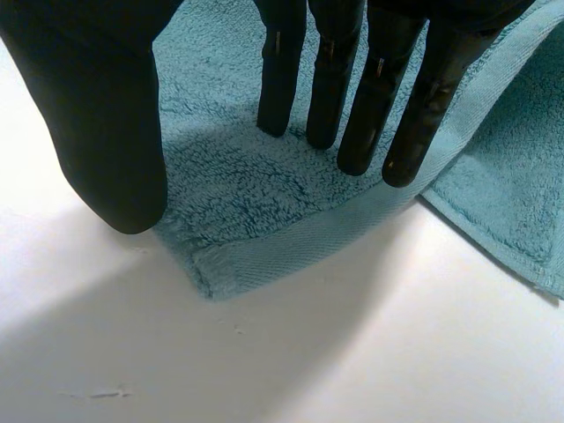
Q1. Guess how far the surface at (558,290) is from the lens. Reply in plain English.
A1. About 15.7 cm from the camera.

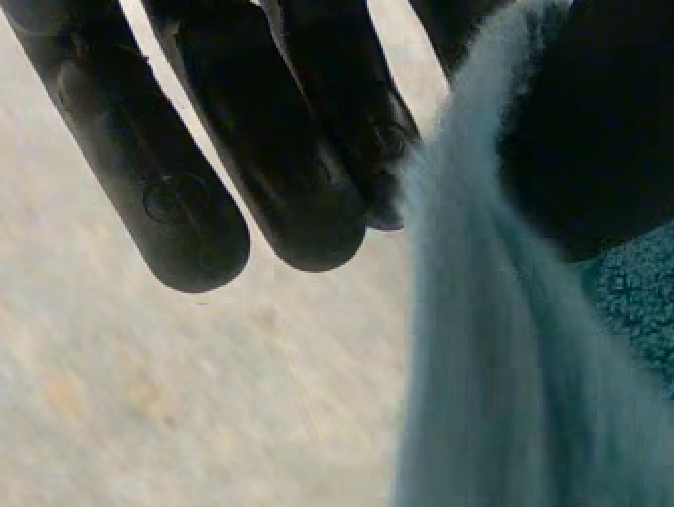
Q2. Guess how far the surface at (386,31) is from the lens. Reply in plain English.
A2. About 71.0 cm from the camera.

